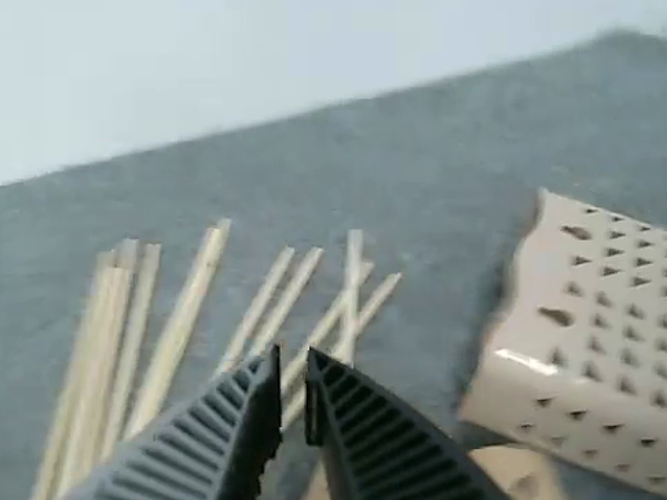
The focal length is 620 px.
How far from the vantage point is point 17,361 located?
0.343 meters

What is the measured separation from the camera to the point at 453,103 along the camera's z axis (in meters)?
0.544

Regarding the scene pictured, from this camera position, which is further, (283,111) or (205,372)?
(283,111)

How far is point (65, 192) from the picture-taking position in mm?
445

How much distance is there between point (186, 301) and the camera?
37.7 cm

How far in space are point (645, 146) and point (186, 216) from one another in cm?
36.9

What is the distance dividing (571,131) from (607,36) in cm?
19.5

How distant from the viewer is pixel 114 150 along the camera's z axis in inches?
18.73

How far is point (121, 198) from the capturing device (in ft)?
1.455

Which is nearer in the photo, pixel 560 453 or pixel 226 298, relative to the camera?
pixel 560 453

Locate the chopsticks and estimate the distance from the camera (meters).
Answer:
[168, 333], 0.360 meters

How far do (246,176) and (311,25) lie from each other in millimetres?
130

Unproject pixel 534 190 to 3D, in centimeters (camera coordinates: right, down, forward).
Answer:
(15.0, -4.5, 46.4)

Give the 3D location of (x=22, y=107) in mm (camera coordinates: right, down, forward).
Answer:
(-212, -97, 425)

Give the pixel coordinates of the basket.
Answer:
(634, 346)

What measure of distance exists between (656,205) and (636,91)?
0.540 ft

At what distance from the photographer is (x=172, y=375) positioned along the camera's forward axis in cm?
33.9

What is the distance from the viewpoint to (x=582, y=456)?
1.013 ft

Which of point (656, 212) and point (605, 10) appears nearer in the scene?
point (656, 212)
